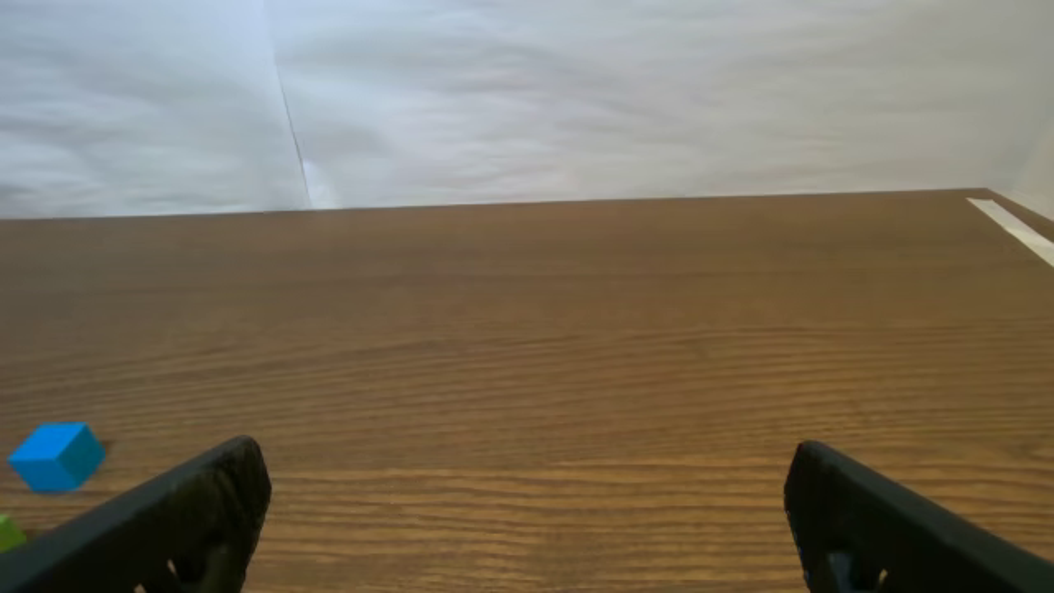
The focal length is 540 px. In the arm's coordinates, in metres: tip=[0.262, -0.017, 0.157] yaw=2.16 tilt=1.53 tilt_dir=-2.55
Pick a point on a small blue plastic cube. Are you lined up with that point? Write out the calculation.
Small blue plastic cube: at (56, 458)
Where the gripper would land if lowered vertically: below the picture
Error right in the picture ≈ -0.266 m
Error up in the picture ≈ 0.136 m
Picture right, in the arm's axes = (cos(yaw), sin(yaw)) = (cos(2.16), sin(2.16)) = (-0.556, 0.831)
Picture up, in the arm's axes = (-sin(yaw), cos(yaw)) = (-0.831, -0.556)
Move = error right * picture right + error up * picture up = -0.266 * (-0.556, 0.831) + 0.136 * (-0.831, -0.556) = (0.035, -0.297) m
Target = tip + move = (0.262, -0.017) + (0.035, -0.297) = (0.297, -0.314) m
Distance to move = sqrt(0.035^2 + (-0.297)^2) = 0.299 m
Lined up (within 0.02 m)? 0.299 >= 0.02, so no
